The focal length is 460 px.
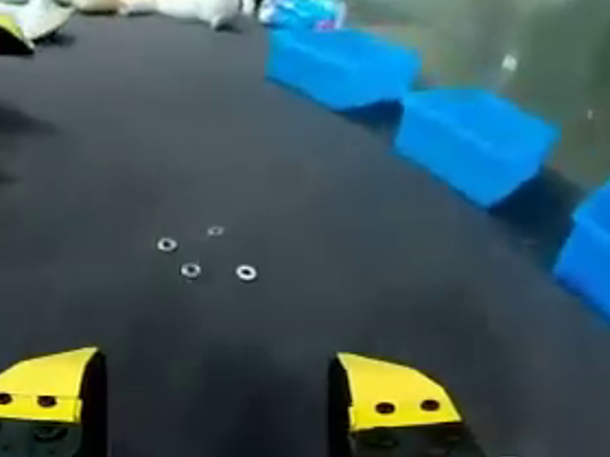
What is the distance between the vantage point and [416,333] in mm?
237

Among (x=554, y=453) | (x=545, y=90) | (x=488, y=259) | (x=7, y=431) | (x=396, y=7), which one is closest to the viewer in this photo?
(x=7, y=431)

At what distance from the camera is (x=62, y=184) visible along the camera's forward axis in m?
0.254

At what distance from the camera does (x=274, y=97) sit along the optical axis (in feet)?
1.510

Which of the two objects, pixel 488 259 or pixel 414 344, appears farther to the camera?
pixel 488 259

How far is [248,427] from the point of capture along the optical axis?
0.559 feet

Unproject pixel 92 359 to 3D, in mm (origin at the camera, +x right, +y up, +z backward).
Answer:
(-47, -32, -97)

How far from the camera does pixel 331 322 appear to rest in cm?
22.9

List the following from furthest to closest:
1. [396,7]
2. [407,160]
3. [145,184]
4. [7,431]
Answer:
[396,7] → [407,160] → [145,184] → [7,431]

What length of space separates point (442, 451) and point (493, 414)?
0.152 metres

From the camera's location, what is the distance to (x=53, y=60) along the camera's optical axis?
0.408 m

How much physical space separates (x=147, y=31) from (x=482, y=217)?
48.6 centimetres

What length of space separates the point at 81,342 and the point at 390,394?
13.8 centimetres

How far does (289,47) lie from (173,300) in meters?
0.346

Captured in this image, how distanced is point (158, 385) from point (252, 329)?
5.4 centimetres

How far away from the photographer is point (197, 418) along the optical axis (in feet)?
0.546

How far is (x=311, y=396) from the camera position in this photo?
19.0 cm

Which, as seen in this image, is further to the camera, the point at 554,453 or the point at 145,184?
the point at 145,184

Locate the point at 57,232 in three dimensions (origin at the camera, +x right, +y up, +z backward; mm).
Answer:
(-130, -6, -222)

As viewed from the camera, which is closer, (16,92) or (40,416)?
(40,416)

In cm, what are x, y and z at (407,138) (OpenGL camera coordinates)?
(9.3, 7.7, -40.4)

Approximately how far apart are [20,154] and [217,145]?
0.485 feet

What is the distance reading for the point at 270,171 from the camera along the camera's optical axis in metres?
0.334
